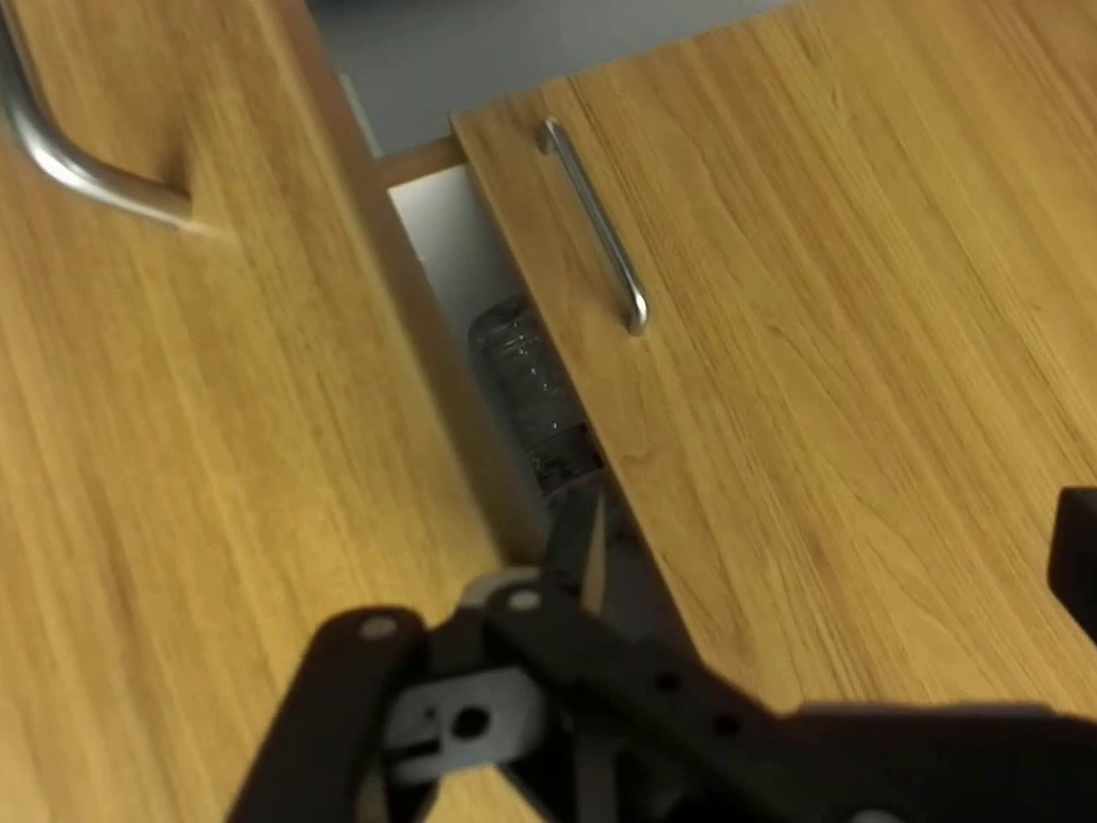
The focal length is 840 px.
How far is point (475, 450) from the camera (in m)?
0.174
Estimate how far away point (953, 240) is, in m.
0.416
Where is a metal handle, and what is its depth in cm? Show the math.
Location: (554, 141)
Opposite edges: (545, 121), (645, 328)
Size in pixels = √((645 - 545)² + (328 - 121)²) = 230 px
Real size ≈ 10.5 cm
Depth = focal length × real size / size in pixels = 840 × 10.5 / 230 = 38.3 cm
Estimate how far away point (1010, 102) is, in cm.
44.2
